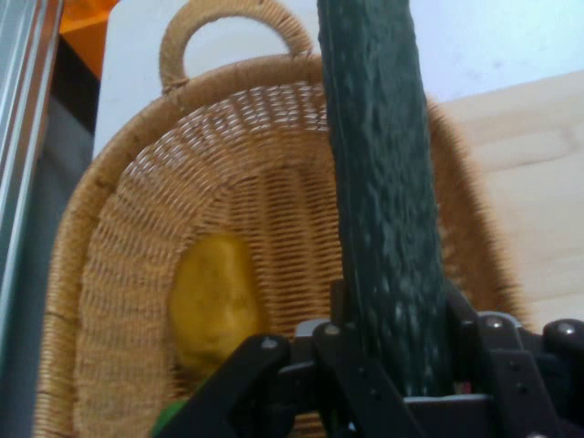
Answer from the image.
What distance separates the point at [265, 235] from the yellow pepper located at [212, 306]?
7.2 cm.
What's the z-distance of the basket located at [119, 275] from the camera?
35.2 cm.
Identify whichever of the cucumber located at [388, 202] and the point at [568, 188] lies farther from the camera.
The point at [568, 188].
